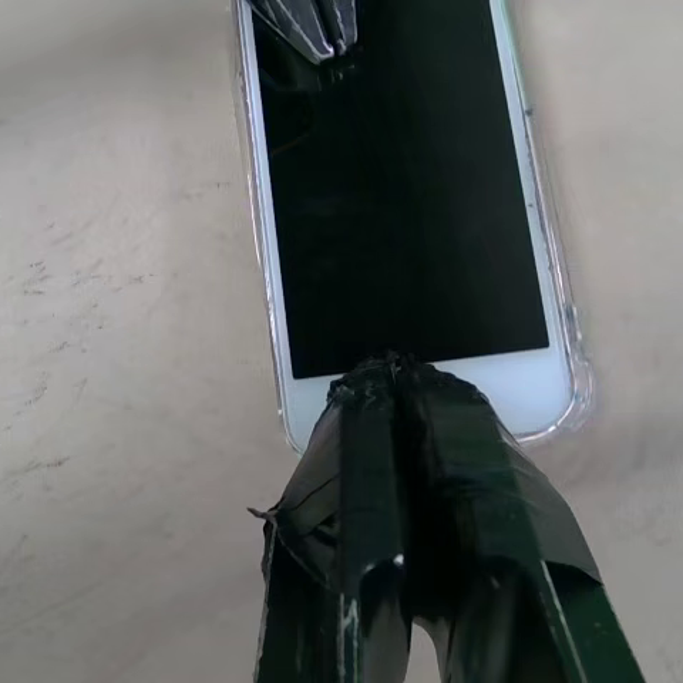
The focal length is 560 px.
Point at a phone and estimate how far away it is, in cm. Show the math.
Position in the image: (407, 241)
Edge pixels: (257, 237), (542, 197)
Size in pixels = √((542 - 257)² + (237 - 197)²) = 288 px
Physical size ≈ 5.9 cm
Depth = focal length · physical size / size in pixels = 560 · 5.9 / 288 = 11.5 cm
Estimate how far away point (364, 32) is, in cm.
11.6
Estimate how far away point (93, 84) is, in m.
0.13
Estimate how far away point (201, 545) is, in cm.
10.9
